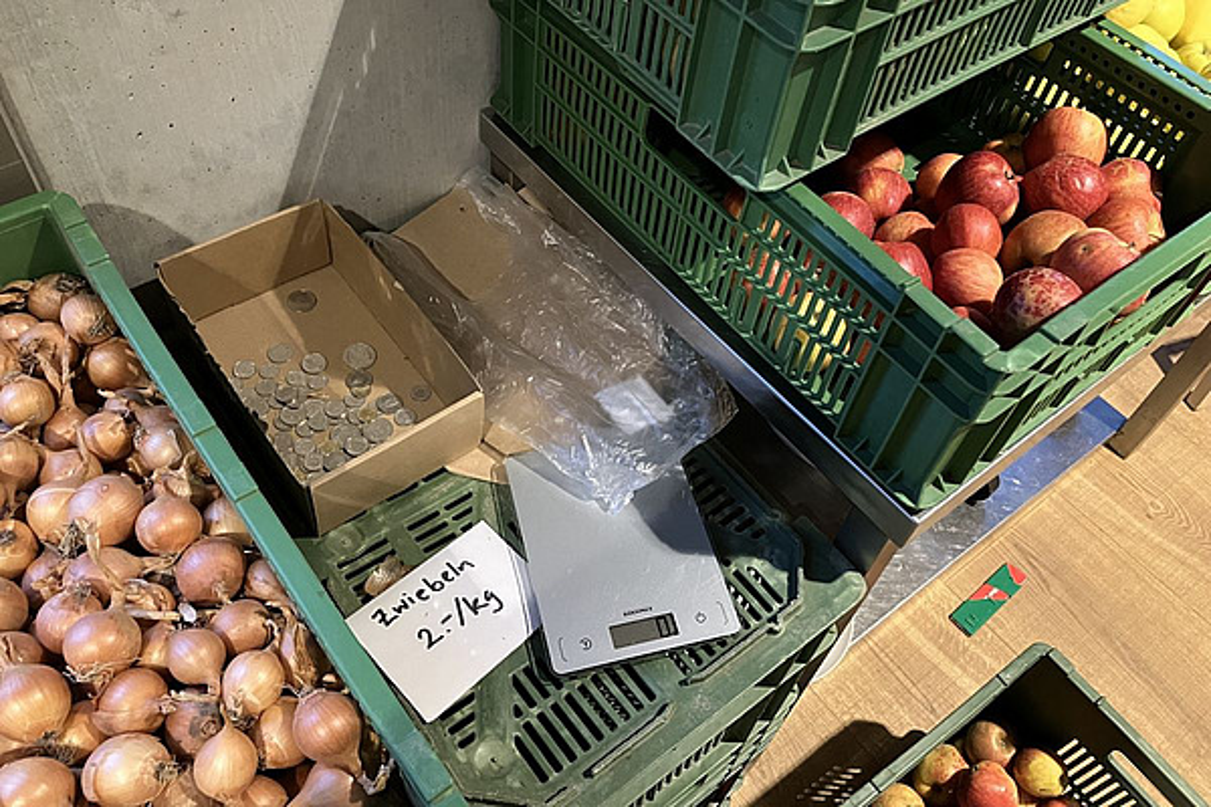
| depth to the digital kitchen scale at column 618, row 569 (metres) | 1.4 |
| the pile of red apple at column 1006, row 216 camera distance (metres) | 1.5 |
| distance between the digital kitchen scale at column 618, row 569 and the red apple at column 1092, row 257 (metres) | 0.5 |
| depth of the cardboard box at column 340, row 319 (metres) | 1.6 |
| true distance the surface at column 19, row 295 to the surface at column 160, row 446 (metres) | 0.2 |
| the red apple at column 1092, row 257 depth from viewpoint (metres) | 1.3 |
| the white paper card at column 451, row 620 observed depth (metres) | 1.4 |
